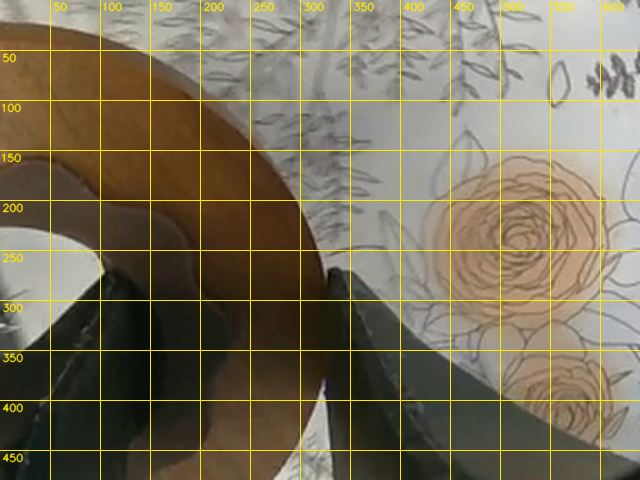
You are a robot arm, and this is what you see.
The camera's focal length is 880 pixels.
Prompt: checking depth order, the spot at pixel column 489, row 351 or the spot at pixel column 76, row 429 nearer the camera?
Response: the spot at pixel column 76, row 429

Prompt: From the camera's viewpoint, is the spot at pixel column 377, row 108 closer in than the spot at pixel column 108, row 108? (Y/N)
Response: N

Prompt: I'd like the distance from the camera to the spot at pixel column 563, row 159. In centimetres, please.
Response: around 19.1 centimeters

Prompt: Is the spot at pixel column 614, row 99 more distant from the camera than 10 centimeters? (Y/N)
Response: Y

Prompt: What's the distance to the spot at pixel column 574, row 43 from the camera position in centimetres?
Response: around 18.3 centimeters

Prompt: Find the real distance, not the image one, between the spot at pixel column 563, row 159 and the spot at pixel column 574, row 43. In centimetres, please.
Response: around 2.5 centimeters

